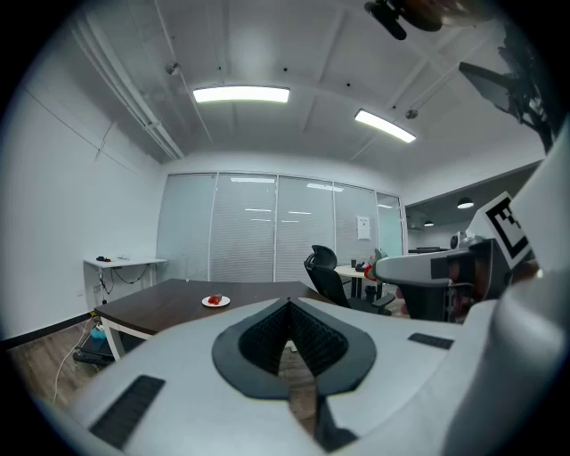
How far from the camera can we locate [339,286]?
0.798 metres

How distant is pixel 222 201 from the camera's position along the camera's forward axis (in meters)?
2.084

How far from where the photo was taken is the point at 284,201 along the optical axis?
2246 mm

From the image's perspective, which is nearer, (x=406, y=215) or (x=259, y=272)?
(x=259, y=272)

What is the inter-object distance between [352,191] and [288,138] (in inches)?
66.03

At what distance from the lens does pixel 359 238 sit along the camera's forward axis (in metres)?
2.400

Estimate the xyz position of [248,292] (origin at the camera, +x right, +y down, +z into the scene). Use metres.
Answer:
(-0.269, 0.448, 0.875)

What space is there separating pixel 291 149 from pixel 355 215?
5.946ft

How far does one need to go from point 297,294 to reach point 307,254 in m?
1.346

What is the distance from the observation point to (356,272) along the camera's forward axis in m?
1.663

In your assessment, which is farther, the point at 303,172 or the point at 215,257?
the point at 303,172

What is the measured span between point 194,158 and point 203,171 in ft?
1.316

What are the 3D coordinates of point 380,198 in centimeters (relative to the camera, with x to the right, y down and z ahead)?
(212.5, -70.4, 265.5)

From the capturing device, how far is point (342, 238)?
233.4 cm

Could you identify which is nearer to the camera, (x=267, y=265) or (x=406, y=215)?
(x=267, y=265)

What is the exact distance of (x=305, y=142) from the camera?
8.098ft

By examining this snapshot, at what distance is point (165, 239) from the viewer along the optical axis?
1.843 meters

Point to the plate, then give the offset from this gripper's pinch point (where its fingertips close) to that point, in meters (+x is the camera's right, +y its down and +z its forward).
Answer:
[205,302], offset (-0.445, 0.339, 0.491)
